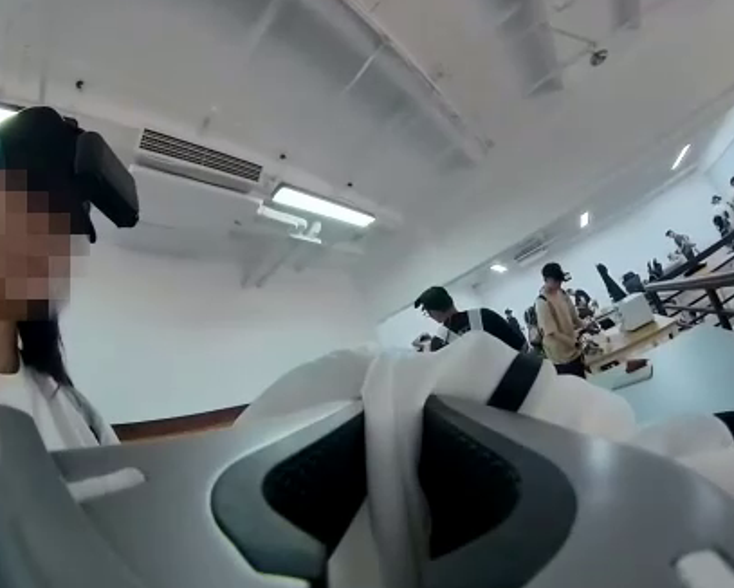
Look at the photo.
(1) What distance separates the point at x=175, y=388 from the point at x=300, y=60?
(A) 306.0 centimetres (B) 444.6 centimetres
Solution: (A)
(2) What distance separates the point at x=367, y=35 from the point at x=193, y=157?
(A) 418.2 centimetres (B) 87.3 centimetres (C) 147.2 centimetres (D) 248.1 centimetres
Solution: (C)
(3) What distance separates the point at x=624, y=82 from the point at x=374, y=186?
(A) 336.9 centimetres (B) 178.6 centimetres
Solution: (A)
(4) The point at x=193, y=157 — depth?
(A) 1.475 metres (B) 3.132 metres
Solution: (A)
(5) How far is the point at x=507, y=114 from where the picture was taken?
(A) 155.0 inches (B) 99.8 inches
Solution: (B)
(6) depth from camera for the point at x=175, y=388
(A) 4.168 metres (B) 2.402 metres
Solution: (B)
